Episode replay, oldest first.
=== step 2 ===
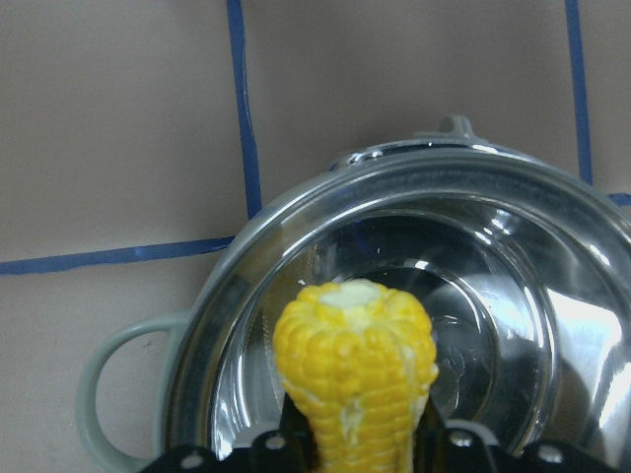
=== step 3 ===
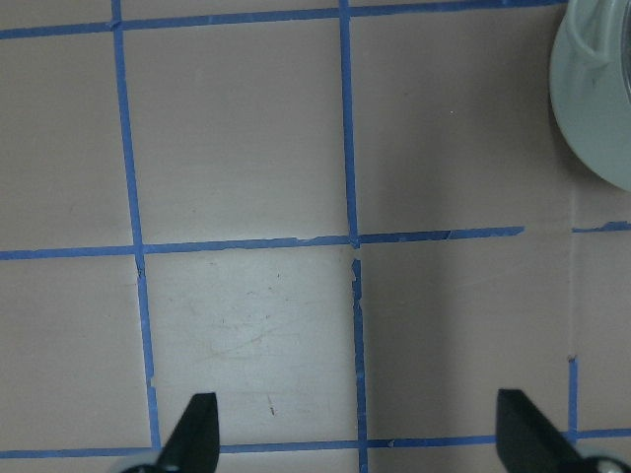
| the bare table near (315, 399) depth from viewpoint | 0.52 meters |
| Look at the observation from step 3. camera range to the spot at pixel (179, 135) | 0.49 meters |
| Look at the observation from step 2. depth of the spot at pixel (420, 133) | 0.32 meters |
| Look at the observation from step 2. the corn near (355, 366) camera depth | 0.12 meters |
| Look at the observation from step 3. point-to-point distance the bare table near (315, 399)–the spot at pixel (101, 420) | 0.25 meters |
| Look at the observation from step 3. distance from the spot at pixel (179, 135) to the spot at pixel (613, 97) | 0.41 meters |
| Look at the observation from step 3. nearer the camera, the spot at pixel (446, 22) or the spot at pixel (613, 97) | the spot at pixel (613, 97) |
